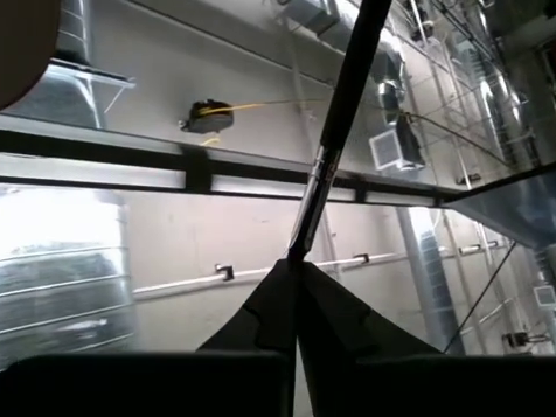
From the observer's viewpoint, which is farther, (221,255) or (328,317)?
(221,255)

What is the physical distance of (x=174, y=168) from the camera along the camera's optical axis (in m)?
1.722

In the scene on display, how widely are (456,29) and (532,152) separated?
2.444 meters

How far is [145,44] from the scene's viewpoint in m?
2.873

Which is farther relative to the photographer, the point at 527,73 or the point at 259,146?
the point at 527,73

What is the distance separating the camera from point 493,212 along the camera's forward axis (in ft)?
3.572

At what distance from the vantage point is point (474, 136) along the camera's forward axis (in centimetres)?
629.2

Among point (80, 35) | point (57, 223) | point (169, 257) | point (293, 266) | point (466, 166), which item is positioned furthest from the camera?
point (466, 166)

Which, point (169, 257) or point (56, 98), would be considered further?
point (169, 257)

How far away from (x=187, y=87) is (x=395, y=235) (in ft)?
8.926

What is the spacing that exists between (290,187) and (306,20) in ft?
9.709

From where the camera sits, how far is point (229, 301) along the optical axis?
265.8cm

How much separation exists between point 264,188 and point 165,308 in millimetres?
990

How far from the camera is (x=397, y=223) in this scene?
4.426 metres

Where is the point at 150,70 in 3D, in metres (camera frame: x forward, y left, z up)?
(2.844, 0.968, 1.041)

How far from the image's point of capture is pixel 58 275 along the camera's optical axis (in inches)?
66.41

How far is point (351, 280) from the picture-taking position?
11.871 ft

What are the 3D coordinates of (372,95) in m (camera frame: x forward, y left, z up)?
(4.945, -1.196, 1.447)

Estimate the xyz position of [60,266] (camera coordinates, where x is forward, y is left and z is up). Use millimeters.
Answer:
(1700, 1001, -269)

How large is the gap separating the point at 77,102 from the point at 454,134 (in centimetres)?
550.6

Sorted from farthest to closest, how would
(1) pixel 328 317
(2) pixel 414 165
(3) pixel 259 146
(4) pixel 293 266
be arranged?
(2) pixel 414 165, (3) pixel 259 146, (4) pixel 293 266, (1) pixel 328 317

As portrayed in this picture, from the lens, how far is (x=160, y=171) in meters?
1.689

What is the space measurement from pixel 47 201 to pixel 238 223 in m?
1.421
